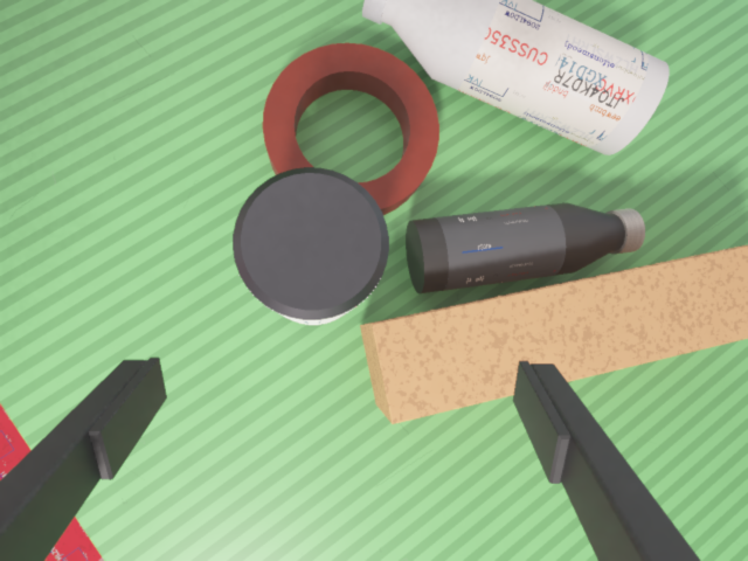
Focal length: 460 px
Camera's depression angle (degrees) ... 81°
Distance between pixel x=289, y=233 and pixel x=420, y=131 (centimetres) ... 15.5 cm
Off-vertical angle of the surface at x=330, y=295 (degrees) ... 90°
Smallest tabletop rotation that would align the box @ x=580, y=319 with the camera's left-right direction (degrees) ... 12°
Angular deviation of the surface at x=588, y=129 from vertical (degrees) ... 13°
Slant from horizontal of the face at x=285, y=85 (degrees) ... 0°
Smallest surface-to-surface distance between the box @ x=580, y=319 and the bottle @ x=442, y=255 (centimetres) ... 0.5 cm
